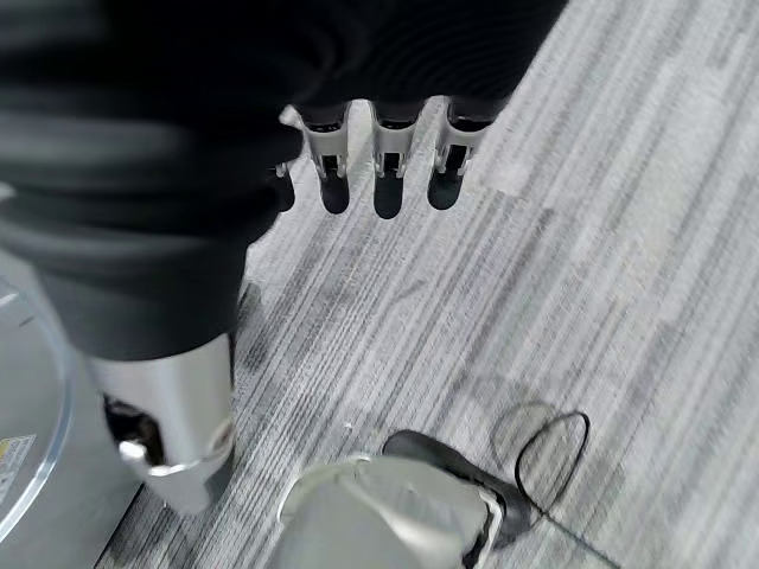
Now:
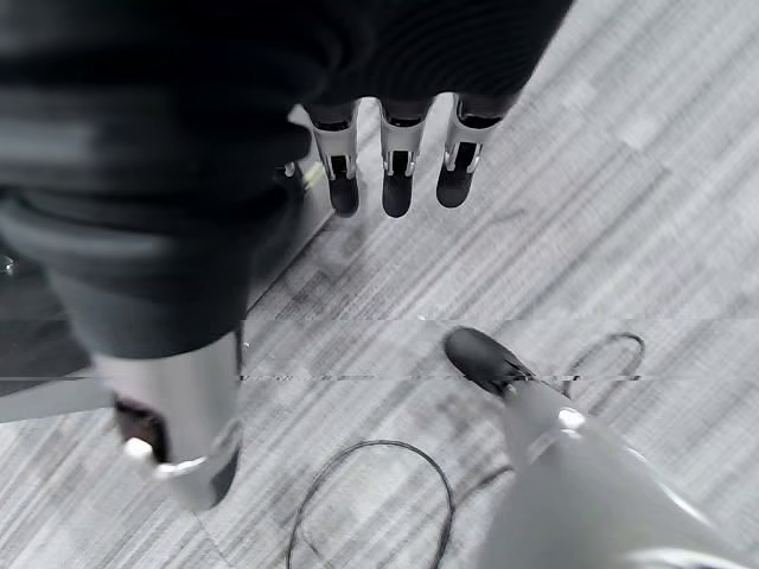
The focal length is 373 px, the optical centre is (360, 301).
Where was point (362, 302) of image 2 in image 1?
[282, 420]
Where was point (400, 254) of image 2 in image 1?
[310, 357]
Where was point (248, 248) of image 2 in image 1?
on the gripper
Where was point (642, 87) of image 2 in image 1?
[504, 132]
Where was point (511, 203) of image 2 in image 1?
[408, 277]
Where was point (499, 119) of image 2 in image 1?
on the gripper
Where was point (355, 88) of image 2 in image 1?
on the gripper
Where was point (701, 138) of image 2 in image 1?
[579, 167]
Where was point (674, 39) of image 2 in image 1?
[524, 77]
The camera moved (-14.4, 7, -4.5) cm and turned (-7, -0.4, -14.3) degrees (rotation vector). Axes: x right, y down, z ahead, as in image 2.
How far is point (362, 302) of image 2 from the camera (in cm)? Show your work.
Same point in image 1: (282, 420)
Lens distortion: small
Corrected for the turn = (282, 420) rotated by (7, 0.4, 14.3) degrees = (266, 350)
Parallax in x = 266 − 362 = -96 px
Pixels from centre = 266 − 360 = -94 px
Depth = (focal length × move right − pixels from centre × move ahead) ÷ parallax = (373 × (-14.4) − (-94) × (-4.5)) ÷ (-96) = (-5371.2 − 423) ÷ (-96) = -5794.2 ÷ (-96) = 60.4 cm
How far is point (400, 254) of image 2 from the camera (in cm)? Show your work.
Same point in image 1: (310, 357)
Lens distortion: small
Corrected for the turn = (310, 357) rotated by (7, 0.4, 14.3) degrees = (307, 298)
Parallax in x = 307 − 400 = -93 px
Pixels from centre = 307 − 360 = -53 px
Depth = (focal length × move right − pixels from centre × move ahead) ÷ parallax = (373 × (-14.4) − (-53) × (-4.5)) ÷ (-93) = (-5371.2 − 238.5) ÷ (-93) = -5609.7 ÷ (-93) = 60.3 cm
